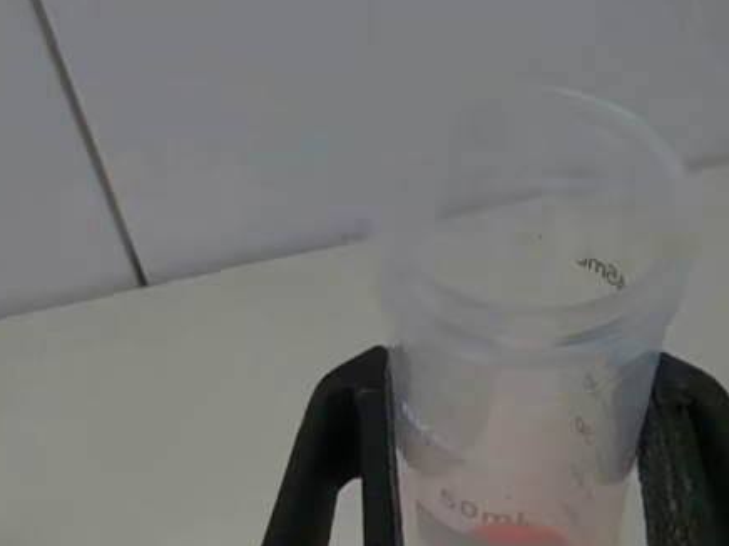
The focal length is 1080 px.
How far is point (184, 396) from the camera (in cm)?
41.3
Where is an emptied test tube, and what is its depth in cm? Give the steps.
Location: (497, 376)
Opposite edges: (397, 430), (644, 409)
Apparent size = sqrt((644 - 397)^2 + (430 - 409)^2) = 248 px
Physical size ≈ 2.6 cm
Distance from the camera = focal length * physical size / apparent size = 1080 * 2.6 / 248 = 11.3 cm
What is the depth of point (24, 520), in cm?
38.2
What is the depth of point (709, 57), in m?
0.435
